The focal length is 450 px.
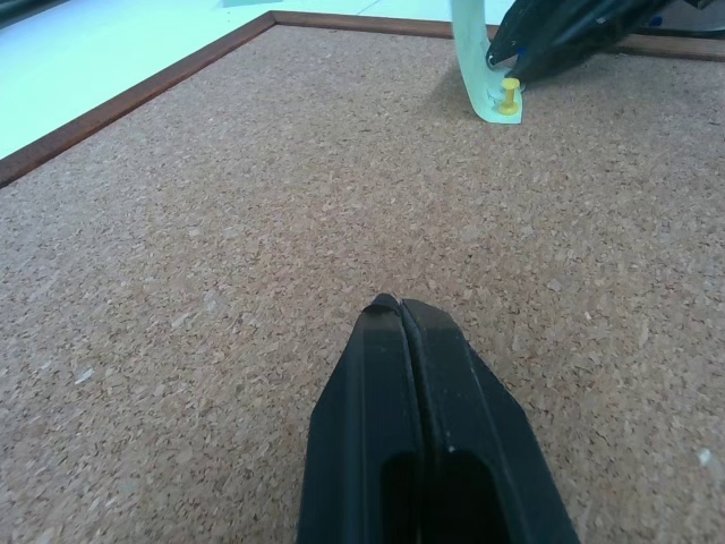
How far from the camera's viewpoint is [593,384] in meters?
0.095

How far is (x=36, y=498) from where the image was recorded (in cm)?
9.0

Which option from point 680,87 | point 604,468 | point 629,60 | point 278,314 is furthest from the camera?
point 629,60

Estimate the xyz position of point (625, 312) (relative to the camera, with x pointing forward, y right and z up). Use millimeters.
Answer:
(107, 63, -9)

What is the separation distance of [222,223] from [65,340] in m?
0.055

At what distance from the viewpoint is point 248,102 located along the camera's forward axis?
0.679 ft

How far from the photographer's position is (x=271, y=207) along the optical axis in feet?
0.487

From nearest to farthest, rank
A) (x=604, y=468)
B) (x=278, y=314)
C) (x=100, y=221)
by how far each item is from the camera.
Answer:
(x=604, y=468) → (x=278, y=314) → (x=100, y=221)

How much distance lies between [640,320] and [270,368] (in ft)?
0.291

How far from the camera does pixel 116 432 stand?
9.8cm

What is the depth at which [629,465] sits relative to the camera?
3.28 inches

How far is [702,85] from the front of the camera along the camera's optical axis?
177 mm

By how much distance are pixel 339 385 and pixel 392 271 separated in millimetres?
53

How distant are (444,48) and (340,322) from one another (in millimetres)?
180

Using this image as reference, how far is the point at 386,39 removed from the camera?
246 mm

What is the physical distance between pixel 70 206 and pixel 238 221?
2.72 inches

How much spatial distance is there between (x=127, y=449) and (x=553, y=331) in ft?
0.325

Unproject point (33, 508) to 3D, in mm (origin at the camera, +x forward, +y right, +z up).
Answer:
(88, -66, -47)

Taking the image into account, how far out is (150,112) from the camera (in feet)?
0.691

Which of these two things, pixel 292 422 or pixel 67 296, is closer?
pixel 292 422

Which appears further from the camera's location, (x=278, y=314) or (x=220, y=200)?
(x=220, y=200)

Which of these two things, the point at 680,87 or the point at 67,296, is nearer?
the point at 67,296

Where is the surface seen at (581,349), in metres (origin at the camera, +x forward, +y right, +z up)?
(0.101, 0.050, -0.017)
